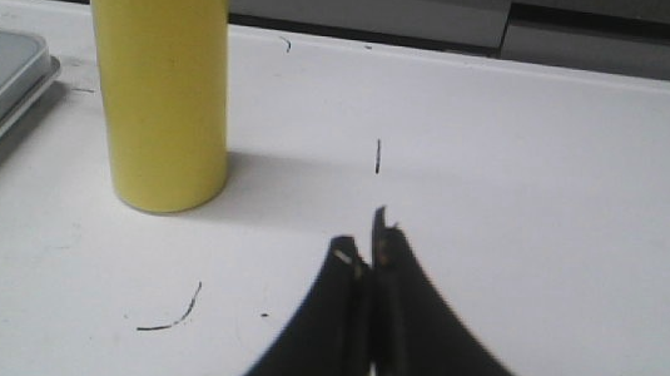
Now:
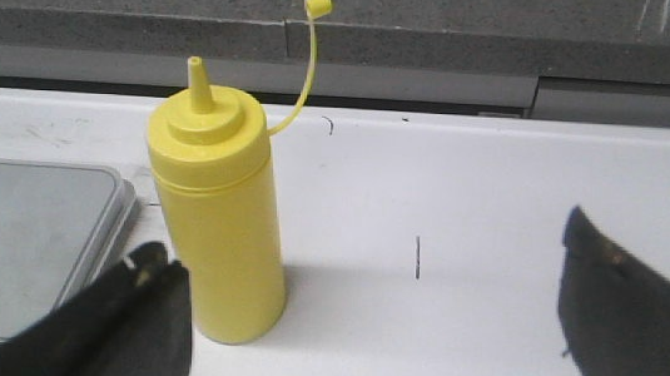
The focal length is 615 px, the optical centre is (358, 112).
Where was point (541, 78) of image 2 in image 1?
[513, 7]
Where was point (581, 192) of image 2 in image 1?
[552, 117]
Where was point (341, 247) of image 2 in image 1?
[293, 141]
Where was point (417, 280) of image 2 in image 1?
[376, 174]
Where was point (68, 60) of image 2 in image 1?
out of view
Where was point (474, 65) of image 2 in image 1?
out of view
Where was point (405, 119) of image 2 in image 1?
[367, 47]
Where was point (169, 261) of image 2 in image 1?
on the gripper
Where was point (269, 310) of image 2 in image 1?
[207, 174]
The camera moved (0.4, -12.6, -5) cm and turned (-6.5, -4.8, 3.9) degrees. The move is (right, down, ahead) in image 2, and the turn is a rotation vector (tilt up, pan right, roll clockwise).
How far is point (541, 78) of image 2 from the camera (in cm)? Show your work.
In image 1: (513, 7)
Lens distortion: small
Without the rotation = (513, 7) rotated by (6.5, 4.8, -3.9) degrees = (564, -83)
Disparity in y = -83 - 78 = -161 px
Pixels from centre = -83 - 112 = -195 px
Depth = (focal length · move down - pixels from centre · move ahead) / disparity = (615 · (-12.6) - (-195) · (-5)) / (-161) = (-7749 - 975) / (-161) = -8724 / (-161) = 54.2 cm
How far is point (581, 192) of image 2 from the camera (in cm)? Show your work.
In image 1: (552, 117)
Lens distortion: small
Without the rotation = (552, 117) rotated by (6.5, 4.8, -3.9) degrees = (609, 31)
Disparity in y = 31 - 192 = -161 px
Pixels from centre = 31 - 112 = -81 px
Depth = (focal length · move down - pixels from centre · move ahead) / disparity = (615 · (-12.6) - (-81) · (-5)) / (-161) = (-7749 - 405) / (-161) = -8154 / (-161) = 50.6 cm
